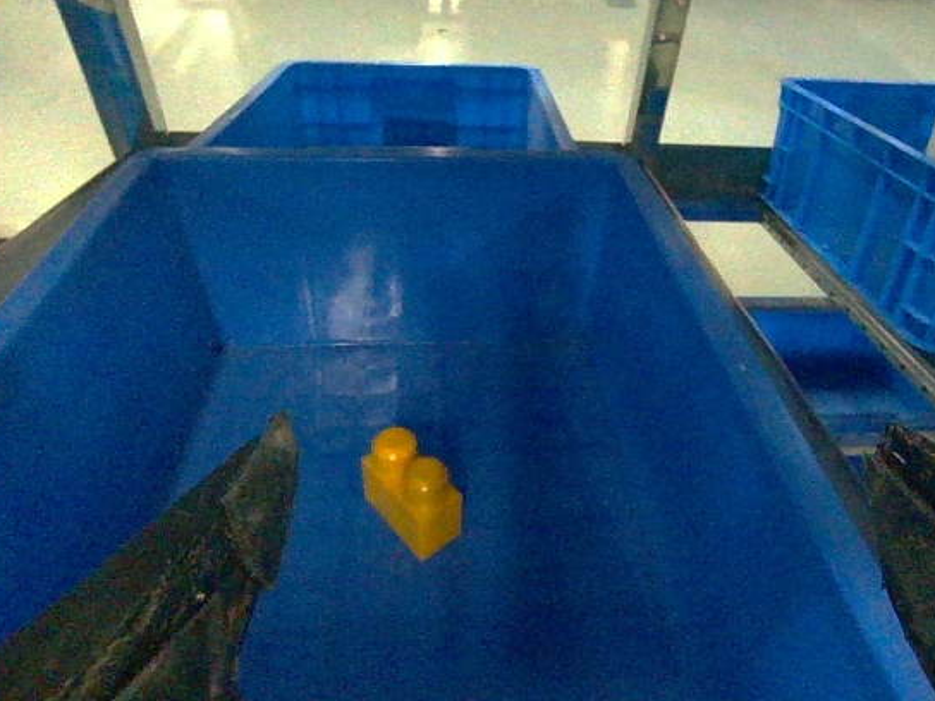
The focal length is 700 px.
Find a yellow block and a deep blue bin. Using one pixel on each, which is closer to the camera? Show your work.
Yellow block: pixel (409, 490), depth ≈ 40.0 cm
Deep blue bin: pixel (311, 103), depth ≈ 91.2 cm
Comparison: 40.0 < 91.2
Closer to the camera: yellow block
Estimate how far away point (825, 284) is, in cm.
84.0
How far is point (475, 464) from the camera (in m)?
0.484
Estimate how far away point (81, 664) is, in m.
0.062
